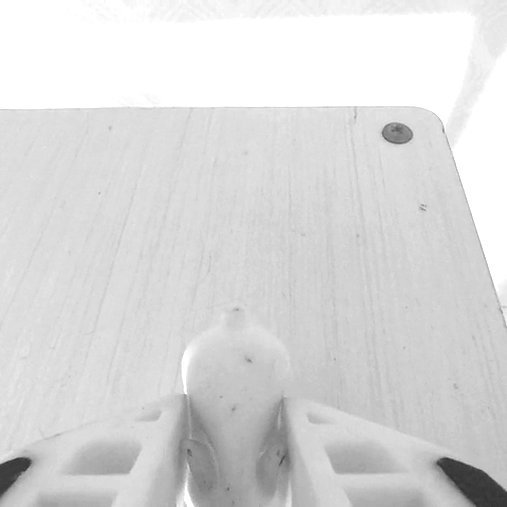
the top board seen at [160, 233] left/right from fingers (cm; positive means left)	+2.8
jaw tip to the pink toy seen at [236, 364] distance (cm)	1.3
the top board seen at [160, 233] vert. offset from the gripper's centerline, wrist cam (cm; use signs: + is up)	+1.6
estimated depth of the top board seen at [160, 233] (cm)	15.2
